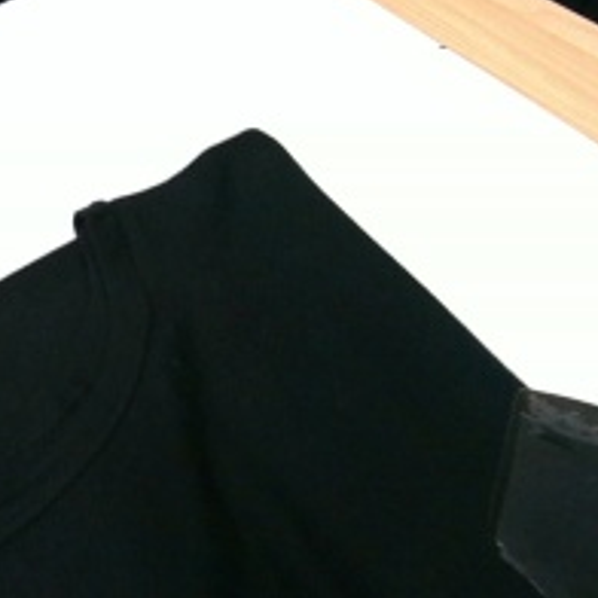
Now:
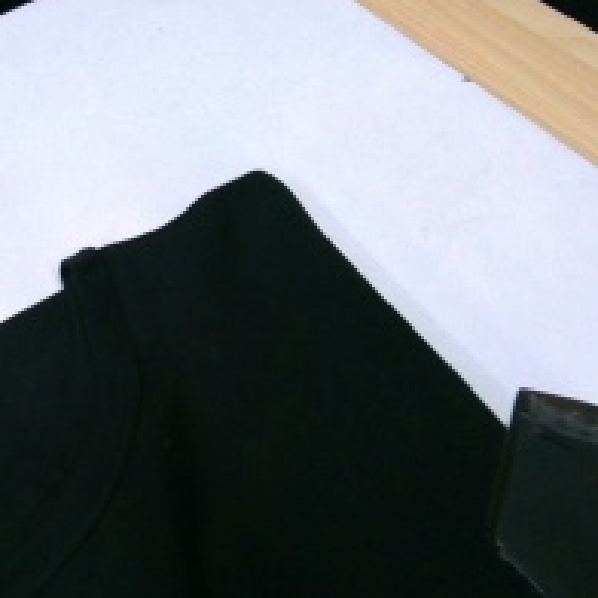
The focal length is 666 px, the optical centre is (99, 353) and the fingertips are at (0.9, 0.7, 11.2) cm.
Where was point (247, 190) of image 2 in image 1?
[243, 146]
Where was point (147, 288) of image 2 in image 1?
[154, 235]
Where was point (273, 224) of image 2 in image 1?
[268, 177]
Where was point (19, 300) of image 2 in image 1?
[37, 248]
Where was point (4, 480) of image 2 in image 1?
[27, 402]
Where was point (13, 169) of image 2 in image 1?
[28, 132]
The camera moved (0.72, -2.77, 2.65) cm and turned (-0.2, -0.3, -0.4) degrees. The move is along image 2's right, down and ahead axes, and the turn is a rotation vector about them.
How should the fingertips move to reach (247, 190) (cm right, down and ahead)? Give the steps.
In image 1: (243, 146)
Lens distortion: small
With the camera's turn undone = (243, 146) rotated by (0.2, 0.3, 0.4) degrees = (248, 144)
Parallax in y = 144 - 190 = -46 px
Pixels from centre = 144 - 353 = -209 px
Depth = (focal length * move down - pixels from centre * move ahead) / parallax = (666 * (-2.77) - (-209) * 2.65) / (-46) = (-1844.82 - (-553.85)) / (-46) = -1290.97 / (-46) = 28.1 cm
Right of the camera = (x - centre x) * depth / focal length = (247 - 99) * 28.1 / 666 = 6.2 cm
Down from the camera = (y - centre y) * depth / focal length = (190 - 353) * 28.1 / 666 = -6.9 cm
From the fingertips = (right, down, depth) - fingertips = (6.2, -6.9, 28.1) - (0.9, 0.7, 11.2) = (5.3, -7.6, 16.9) cm
Between the fingers? no
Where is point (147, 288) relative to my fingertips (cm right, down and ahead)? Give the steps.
In image 1: (154, 235)
Lens distortion: small
With the camera's turn undone = (154, 235) rotated by (0.2, 0.3, 0.4) degrees = (158, 233)
Parallax in y = 233 - 288 = -55 px
Pixels from centre = 233 - 353 = -120 px
Depth = (focal length * move down - pixels from centre * move ahead) / parallax = (666 * (-2.77) - (-120) * 2.65) / (-55) = (-1844.82 - (-318)) / (-55) = -1526.82 / (-55) = 27.8 cm
Right of the camera = (x - centre x) * depth / focal length = (147 - 99) * 27.8 / 666 = 2.0 cm
Down from the camera = (y - centre y) * depth / focal length = (288 - 353) * 27.8 / 666 = -2.7 cm
From the fingertips = (right, down, depth) - fingertips = (2.0, -2.7, 27.8) - (0.9, 0.7, 11.2) = (1.1, -3.4, 16.6) cm
Between the fingers? no
